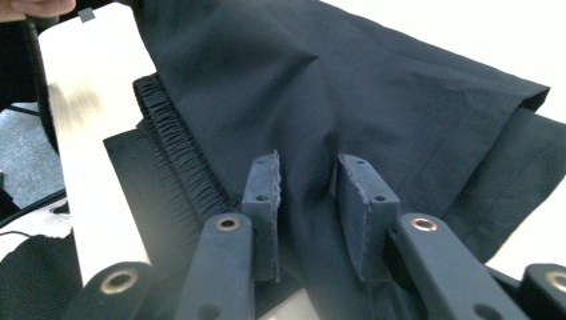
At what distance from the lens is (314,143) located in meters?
0.119

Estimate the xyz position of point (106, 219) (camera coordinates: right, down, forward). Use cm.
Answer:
(-12.5, 4.2, 20.4)

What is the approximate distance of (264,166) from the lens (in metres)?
0.099

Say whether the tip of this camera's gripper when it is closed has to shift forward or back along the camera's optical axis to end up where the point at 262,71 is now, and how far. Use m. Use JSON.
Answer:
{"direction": "forward", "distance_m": 0.054}

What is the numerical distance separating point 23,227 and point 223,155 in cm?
25.7

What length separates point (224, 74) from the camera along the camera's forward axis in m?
0.177

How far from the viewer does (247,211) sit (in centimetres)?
7.6

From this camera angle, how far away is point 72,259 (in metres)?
0.248

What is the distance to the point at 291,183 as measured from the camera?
0.111 metres

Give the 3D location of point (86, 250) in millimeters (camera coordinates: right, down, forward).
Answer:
(-130, 60, 191)

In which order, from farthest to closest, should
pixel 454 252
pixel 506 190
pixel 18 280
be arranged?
pixel 18 280, pixel 506 190, pixel 454 252

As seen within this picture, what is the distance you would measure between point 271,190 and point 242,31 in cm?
12.5

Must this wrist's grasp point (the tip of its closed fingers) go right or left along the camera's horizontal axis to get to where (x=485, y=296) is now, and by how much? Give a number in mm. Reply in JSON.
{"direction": "right", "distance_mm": 25}

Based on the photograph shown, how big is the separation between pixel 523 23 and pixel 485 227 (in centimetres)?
23.8

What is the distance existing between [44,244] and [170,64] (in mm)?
209

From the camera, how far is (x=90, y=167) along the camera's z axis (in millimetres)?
238

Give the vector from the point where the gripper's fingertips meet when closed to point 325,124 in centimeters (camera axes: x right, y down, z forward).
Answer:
(1.0, -2.2, 1.3)

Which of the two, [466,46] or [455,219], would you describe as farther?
[466,46]

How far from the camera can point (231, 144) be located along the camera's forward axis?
0.159 m

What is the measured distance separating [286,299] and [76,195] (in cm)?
18.1

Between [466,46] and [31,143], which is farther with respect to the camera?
[31,143]

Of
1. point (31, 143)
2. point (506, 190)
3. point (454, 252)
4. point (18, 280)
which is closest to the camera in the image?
point (454, 252)

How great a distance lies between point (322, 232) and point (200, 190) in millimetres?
87

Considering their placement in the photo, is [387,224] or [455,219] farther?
[455,219]

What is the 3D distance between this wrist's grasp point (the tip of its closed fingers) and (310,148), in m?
0.013

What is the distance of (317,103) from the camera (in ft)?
0.458

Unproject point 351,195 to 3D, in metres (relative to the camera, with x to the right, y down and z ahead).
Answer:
(0.021, 0.011, 0.088)
